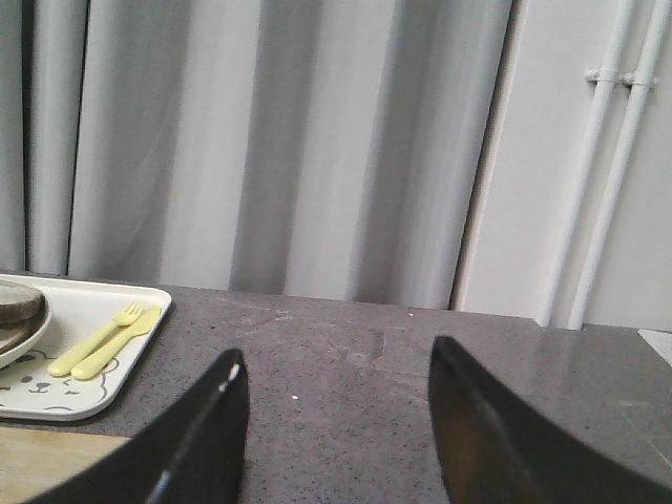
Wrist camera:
Estimate depth: the point at (243, 128).
Answer:
approximately 69.0 centimetres
What's the camera's distance to the point at (480, 111)?
Answer:
approximately 69.7 centimetres
What's the distance between the point at (243, 128) and the point at (343, 334)?
Answer:
approximately 30.2 centimetres
What distance separates the point at (313, 315) from the camera?
Answer:
approximately 69.7 centimetres
Camera-to-point at (343, 334) range?
Answer:
approximately 65.3 centimetres
